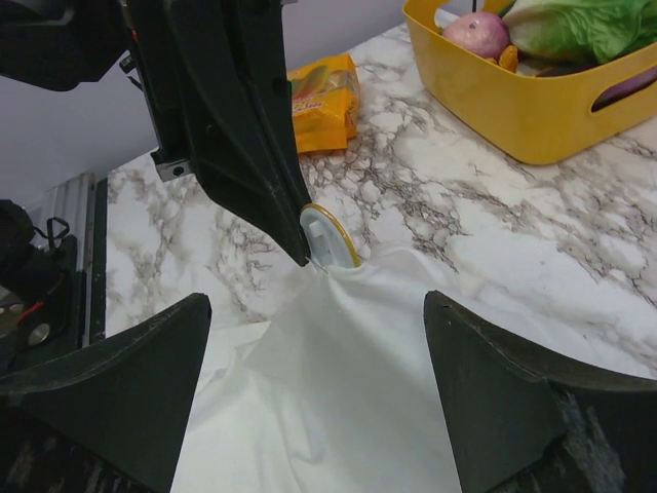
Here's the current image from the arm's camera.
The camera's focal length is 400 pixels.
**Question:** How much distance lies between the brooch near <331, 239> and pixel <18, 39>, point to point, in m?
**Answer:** approx. 0.223 m

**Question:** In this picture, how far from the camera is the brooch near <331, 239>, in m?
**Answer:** approx. 0.170 m

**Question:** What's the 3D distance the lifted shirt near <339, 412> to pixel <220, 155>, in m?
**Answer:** approx. 0.232 m

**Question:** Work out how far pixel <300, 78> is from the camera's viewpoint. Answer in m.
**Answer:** approx. 0.603 m

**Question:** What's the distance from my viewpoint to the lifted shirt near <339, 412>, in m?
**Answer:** approx. 0.332 m

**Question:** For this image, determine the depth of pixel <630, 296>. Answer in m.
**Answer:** approx. 0.331 m

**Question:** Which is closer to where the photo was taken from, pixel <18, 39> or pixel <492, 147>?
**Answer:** pixel <18, 39>

